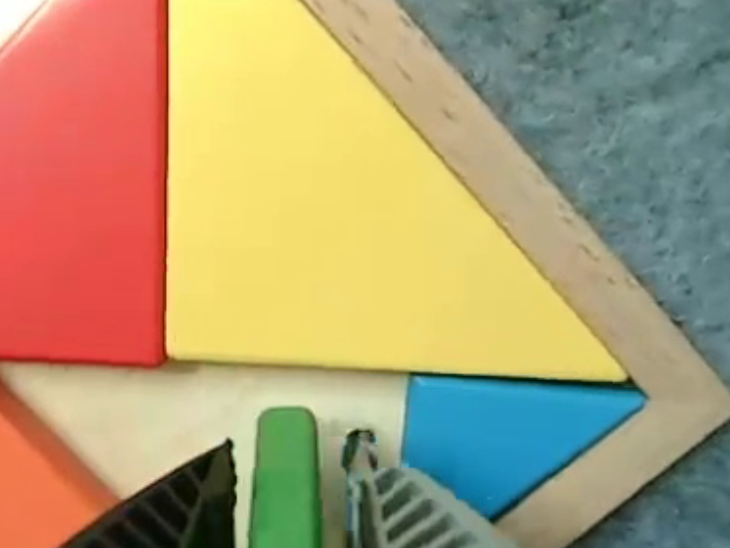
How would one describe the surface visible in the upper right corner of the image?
It has a mottled, blue-grey texture.

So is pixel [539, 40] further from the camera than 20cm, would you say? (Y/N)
N

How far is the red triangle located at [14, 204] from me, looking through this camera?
around 13cm

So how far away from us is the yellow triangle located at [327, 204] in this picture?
around 13cm

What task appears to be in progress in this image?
Assembling a shape puzzle

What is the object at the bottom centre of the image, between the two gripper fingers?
A green block

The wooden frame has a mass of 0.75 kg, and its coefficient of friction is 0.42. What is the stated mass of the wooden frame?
0.75 kg

